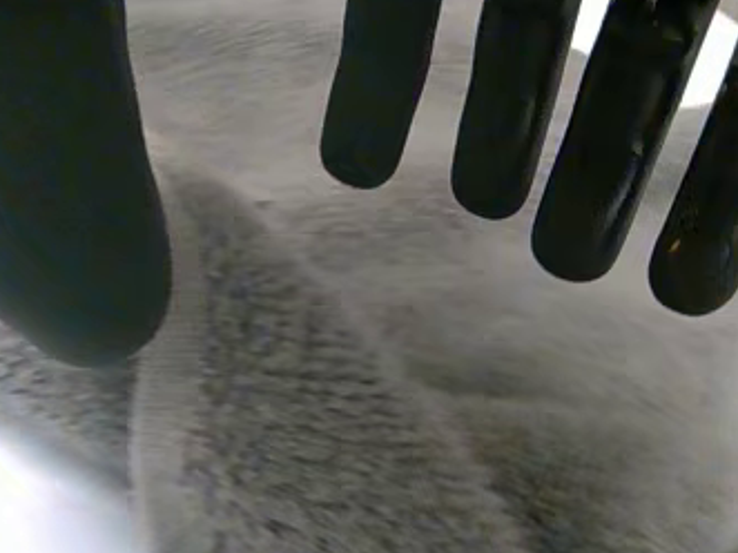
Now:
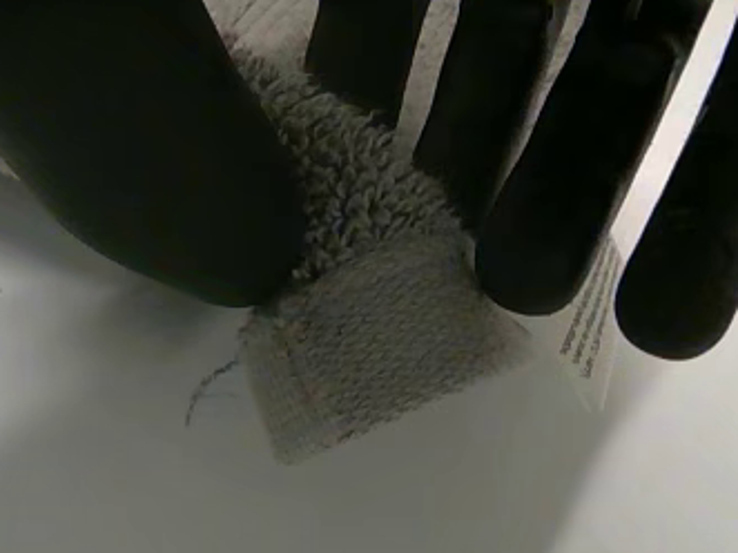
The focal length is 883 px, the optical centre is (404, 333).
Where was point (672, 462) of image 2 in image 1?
out of view
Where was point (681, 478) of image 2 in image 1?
out of view
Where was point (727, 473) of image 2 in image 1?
out of view
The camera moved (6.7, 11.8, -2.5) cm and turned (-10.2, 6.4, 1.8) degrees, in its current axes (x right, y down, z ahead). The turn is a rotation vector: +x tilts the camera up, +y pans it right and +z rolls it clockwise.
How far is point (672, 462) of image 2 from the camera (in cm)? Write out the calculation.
Match in image 1: out of view, so can't triangulate
Estimated depth ≈ 17.9 cm
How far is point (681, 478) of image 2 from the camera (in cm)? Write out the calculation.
Match in image 1: out of view, so can't triangulate
Estimated depth ≈ 17.8 cm
